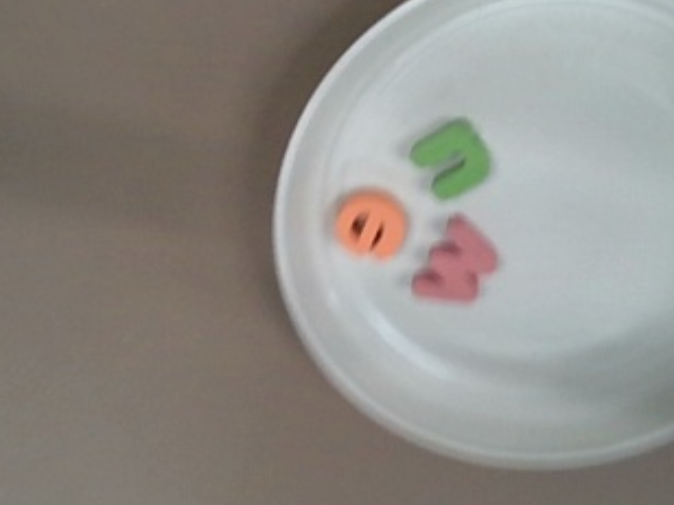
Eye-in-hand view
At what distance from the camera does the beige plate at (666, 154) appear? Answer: 29.3 cm
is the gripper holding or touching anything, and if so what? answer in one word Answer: nothing
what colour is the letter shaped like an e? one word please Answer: orange
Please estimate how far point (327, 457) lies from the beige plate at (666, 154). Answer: 19.3 cm
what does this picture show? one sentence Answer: a round white plate on a plain brownish surface, with three small colourful letter shapes on it in green, orange and pinkish red.
